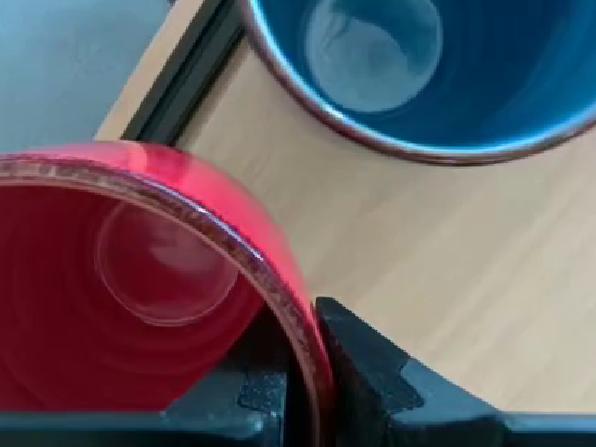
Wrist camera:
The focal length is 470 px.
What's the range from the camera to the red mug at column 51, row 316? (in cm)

Roughly 13.0 cm.

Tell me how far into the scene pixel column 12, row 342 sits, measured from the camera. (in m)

The depth is 0.121 m.

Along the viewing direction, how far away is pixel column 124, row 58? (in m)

It's 1.028 m away.

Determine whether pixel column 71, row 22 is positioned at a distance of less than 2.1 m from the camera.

yes

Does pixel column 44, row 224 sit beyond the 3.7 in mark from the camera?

yes

